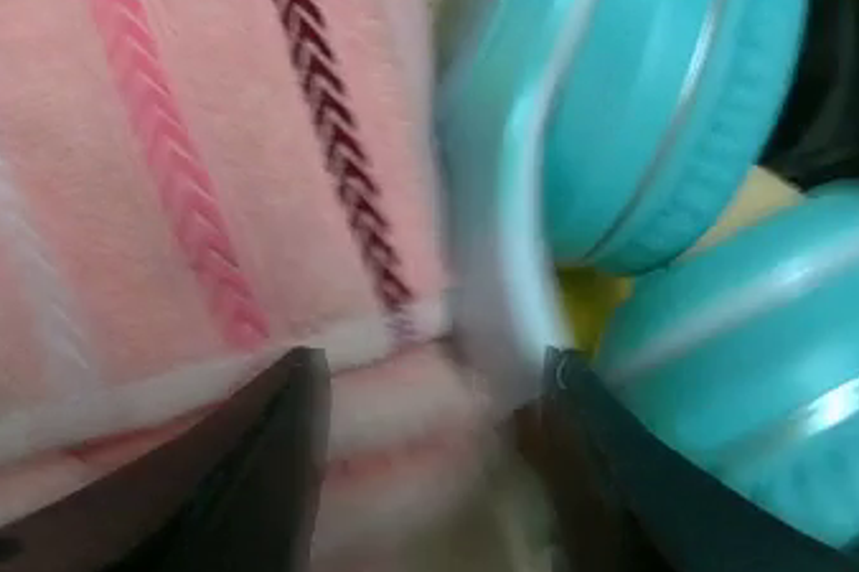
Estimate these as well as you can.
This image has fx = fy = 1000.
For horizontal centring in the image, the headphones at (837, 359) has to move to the left.
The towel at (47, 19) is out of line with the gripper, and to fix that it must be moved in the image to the right.
